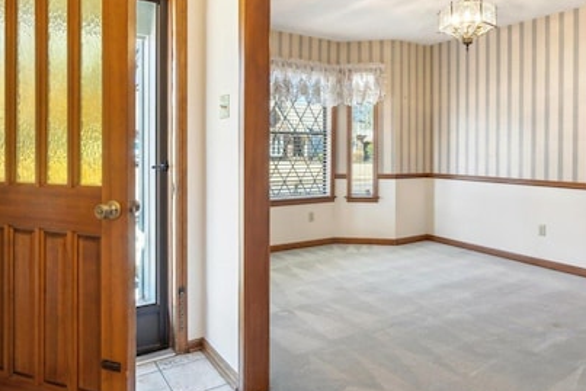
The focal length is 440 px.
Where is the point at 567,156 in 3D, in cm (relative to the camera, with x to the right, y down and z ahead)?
(276, -40, 421)

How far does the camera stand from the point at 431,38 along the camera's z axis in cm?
521

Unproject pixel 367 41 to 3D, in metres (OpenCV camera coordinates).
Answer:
(0.95, -1.96, 5.38)

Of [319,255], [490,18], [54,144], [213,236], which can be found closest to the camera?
[54,144]

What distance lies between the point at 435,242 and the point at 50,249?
473 centimetres

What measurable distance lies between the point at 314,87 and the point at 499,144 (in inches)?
88.5

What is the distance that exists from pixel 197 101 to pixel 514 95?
3.68 metres

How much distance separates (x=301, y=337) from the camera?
290 cm

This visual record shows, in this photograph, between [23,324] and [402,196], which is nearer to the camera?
[23,324]

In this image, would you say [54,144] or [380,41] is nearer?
[54,144]

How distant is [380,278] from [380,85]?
2457 millimetres

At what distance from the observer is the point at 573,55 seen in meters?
4.06

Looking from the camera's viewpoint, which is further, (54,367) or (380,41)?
(380,41)

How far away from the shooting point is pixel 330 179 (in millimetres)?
5578

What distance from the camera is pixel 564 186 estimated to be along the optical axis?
424cm

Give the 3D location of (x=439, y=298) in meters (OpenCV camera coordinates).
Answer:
(1.20, 0.83, 3.58)

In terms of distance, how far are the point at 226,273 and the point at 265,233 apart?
0.36 meters

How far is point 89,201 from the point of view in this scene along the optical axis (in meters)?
1.78

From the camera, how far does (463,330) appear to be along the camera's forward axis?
2948 millimetres

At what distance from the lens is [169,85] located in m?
2.59

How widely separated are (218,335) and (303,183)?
318cm

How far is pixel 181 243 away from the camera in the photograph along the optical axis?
8.55 feet

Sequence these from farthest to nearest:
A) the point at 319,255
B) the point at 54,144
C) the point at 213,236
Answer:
the point at 319,255
the point at 213,236
the point at 54,144
